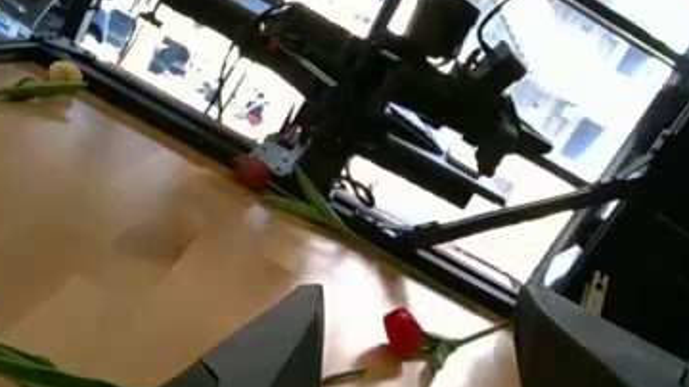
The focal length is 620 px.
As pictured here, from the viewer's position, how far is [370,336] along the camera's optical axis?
1.817 ft

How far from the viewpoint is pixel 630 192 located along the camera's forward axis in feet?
2.40

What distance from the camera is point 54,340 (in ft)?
1.13

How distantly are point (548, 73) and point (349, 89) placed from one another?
9.165 ft

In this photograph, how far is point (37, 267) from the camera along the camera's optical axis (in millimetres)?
393

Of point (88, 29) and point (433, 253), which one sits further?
point (88, 29)

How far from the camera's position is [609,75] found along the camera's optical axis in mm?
3246

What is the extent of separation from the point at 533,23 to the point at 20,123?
3035 mm

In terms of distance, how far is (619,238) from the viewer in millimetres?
746

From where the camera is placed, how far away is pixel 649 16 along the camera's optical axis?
3121 mm

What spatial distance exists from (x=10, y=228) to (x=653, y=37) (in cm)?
337.2

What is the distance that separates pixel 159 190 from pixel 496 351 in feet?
1.29

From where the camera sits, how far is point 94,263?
0.43 m

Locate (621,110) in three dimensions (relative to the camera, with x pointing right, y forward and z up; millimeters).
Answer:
(1475, 3298, 443)

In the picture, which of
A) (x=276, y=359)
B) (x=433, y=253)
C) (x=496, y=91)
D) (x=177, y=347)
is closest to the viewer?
(x=276, y=359)

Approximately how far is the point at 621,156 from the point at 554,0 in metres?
0.92

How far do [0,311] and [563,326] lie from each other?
13.53 inches

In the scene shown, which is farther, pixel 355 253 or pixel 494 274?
pixel 494 274

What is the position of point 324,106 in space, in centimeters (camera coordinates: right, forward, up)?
(-2.5, 76.6, 10.7)

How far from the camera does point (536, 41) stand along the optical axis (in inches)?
127.01

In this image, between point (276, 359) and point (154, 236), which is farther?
point (154, 236)

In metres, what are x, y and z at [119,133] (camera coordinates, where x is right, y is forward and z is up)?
(-0.242, 0.666, 0.064)

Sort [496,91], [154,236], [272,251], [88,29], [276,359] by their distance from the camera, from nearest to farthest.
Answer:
[276,359] → [154,236] → [272,251] → [496,91] → [88,29]
